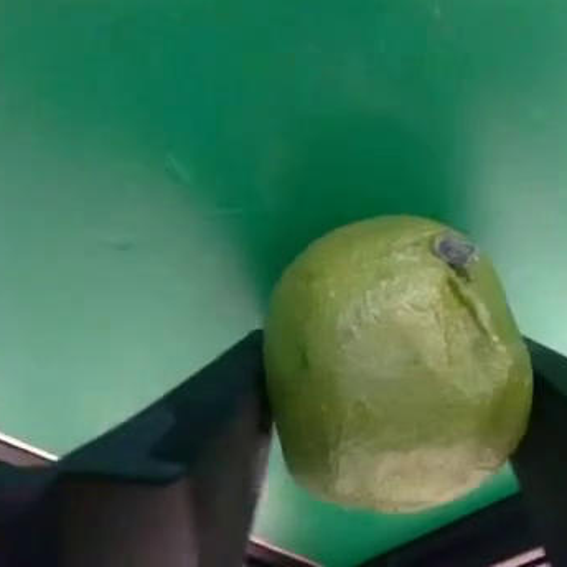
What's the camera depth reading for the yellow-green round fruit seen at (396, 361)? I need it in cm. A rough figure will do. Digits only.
8
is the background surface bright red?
no, it's green
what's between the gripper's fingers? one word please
fruit
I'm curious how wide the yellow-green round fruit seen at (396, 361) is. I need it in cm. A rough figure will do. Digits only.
4
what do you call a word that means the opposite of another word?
an antonym
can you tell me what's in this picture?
a gripper with dark fingers is holding a round green fruit with pale, scuffed patches in front of a green surface.
